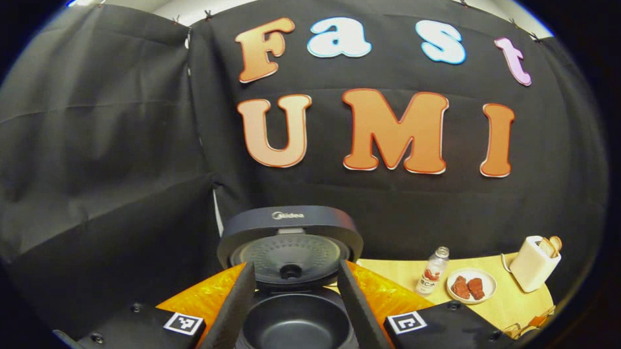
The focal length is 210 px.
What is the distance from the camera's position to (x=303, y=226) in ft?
0.805

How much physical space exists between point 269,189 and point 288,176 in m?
0.134

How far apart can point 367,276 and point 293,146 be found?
730 mm

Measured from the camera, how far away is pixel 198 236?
0.899 m

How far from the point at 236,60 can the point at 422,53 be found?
0.782 m

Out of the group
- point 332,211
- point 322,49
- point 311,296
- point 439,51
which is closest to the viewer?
point 332,211

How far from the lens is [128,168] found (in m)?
0.532

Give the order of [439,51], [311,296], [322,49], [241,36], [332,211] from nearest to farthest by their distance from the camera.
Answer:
[332,211]
[311,296]
[439,51]
[322,49]
[241,36]

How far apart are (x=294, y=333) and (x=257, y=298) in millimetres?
134

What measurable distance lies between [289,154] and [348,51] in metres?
0.510

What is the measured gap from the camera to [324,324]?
35.7 centimetres

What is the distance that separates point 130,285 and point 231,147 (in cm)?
86.2

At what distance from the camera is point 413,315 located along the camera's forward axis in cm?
6.3

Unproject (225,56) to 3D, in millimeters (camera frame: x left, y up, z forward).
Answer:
(396, 655, 812)

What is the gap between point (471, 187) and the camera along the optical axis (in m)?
0.547

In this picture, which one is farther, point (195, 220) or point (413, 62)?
point (195, 220)

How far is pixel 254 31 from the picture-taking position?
72.8 centimetres

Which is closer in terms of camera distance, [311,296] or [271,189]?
[311,296]

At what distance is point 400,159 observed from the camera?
651mm

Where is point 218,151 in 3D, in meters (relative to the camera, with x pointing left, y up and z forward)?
(0.467, 0.135, 1.001)

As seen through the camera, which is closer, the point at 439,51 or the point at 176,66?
the point at 439,51

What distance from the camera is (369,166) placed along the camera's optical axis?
70.3 cm

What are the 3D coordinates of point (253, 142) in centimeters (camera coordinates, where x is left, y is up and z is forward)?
(24.7, 16.1, 89.1)
